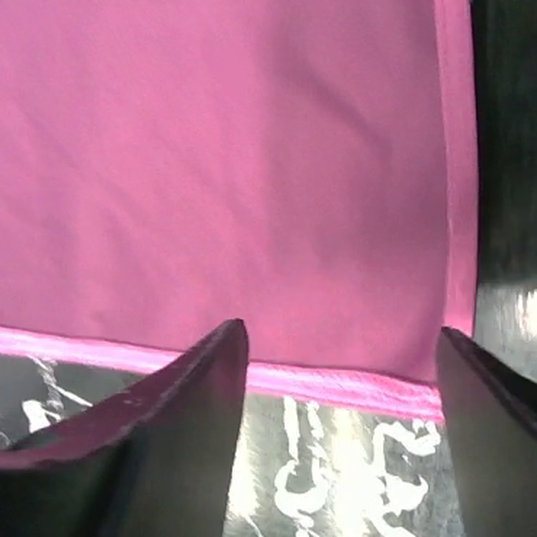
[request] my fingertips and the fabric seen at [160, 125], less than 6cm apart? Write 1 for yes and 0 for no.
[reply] 0
